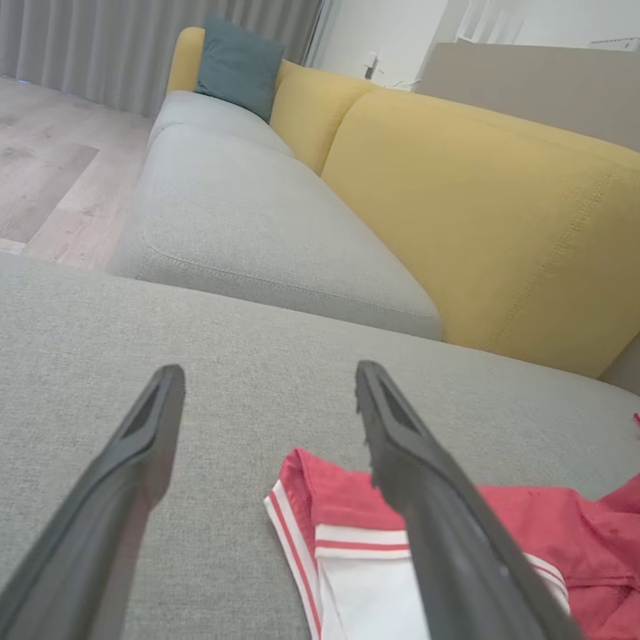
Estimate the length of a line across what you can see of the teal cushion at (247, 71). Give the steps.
Real size: about 43.5 cm
Edge pixels: (202, 52), (274, 83)
Apparent size = sqrt((274 - 202)^2 + (83 - 52)^2) = 78 px
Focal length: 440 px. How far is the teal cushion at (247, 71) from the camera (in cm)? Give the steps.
Depth = focal length * real size / apparent size = 440 * 43.5 / 78 = 245.4 cm
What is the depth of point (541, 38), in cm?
149.3
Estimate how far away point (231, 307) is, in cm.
47.2
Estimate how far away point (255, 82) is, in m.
2.475
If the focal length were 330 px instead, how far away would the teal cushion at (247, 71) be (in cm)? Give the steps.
Depth = focal length * real size / apparent size = 330 * 43.5 / 78 = 184.0 cm
